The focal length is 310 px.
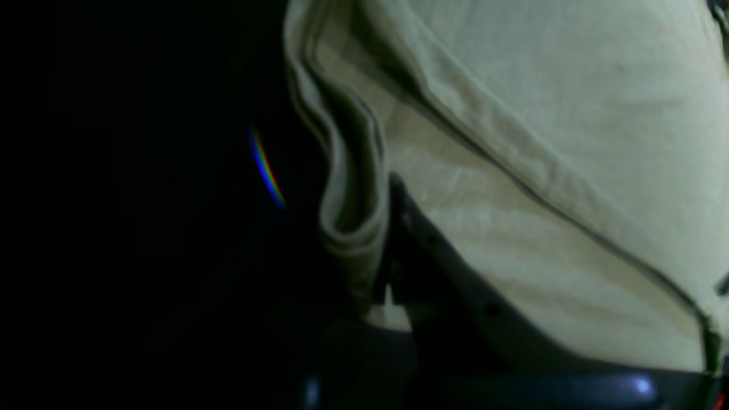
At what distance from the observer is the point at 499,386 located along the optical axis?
44mm
